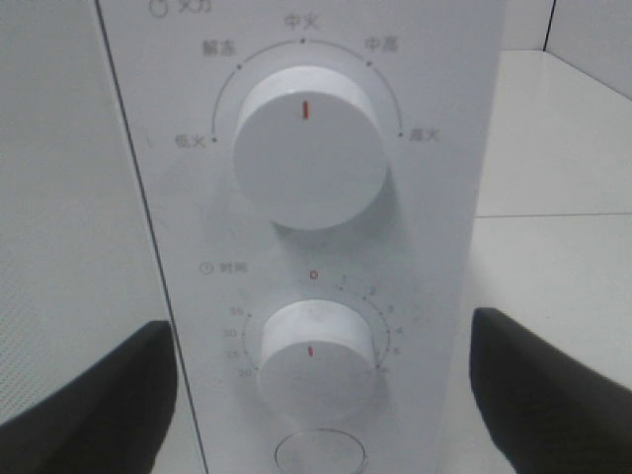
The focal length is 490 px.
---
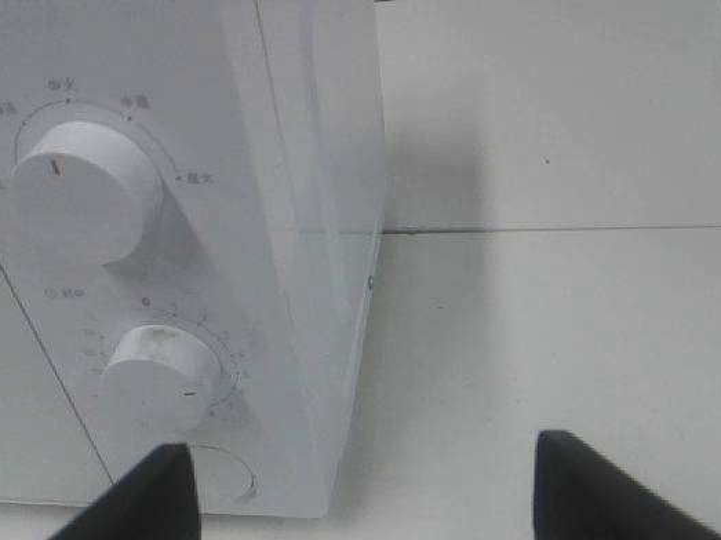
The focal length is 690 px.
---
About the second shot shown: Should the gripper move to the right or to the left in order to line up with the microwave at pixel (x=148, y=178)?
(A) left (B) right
A

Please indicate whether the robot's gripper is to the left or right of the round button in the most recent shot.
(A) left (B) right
B

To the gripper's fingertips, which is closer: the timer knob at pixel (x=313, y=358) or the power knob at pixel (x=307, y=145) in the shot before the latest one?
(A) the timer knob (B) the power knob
A

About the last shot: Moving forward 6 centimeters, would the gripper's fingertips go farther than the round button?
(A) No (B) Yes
A

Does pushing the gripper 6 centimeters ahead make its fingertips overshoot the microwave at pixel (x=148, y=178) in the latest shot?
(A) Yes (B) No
B

